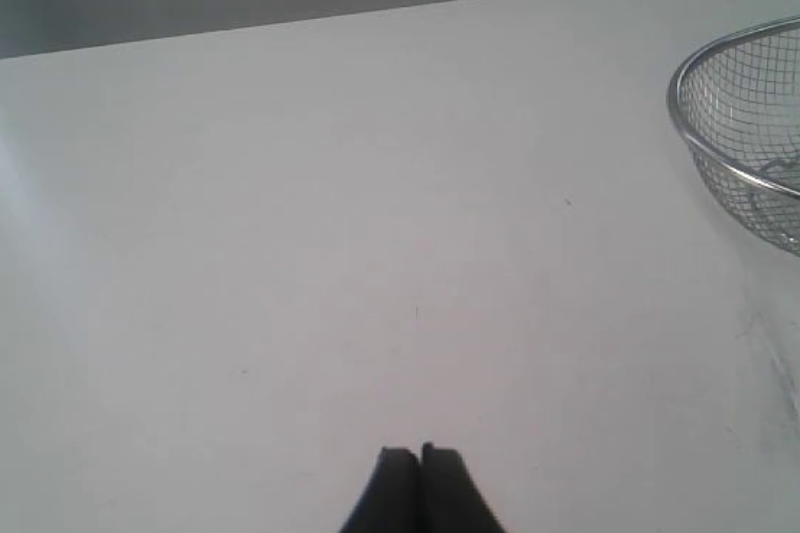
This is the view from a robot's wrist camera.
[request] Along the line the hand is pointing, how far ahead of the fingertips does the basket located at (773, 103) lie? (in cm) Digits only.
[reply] 33.7
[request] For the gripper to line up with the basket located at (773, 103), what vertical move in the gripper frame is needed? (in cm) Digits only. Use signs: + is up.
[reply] +3.8
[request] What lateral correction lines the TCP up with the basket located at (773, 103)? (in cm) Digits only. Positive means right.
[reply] +21.2
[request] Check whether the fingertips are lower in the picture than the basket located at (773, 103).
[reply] yes
